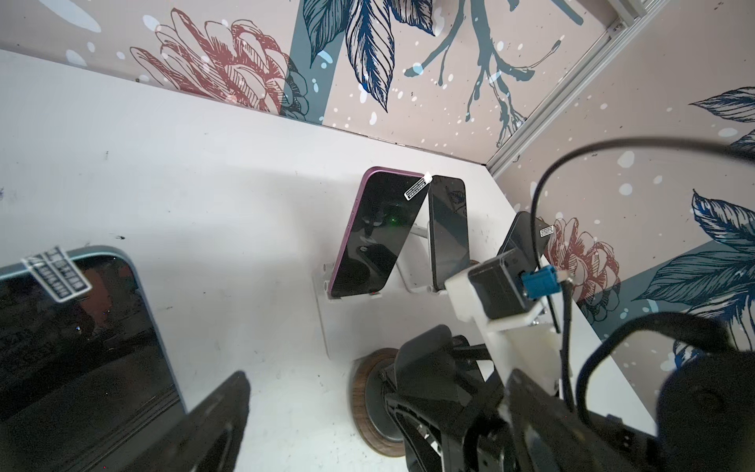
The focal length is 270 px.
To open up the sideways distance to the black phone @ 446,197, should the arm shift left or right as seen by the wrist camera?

left

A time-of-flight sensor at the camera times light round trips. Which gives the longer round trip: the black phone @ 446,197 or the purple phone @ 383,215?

the black phone

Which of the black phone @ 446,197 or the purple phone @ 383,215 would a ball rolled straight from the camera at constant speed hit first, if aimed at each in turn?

the purple phone

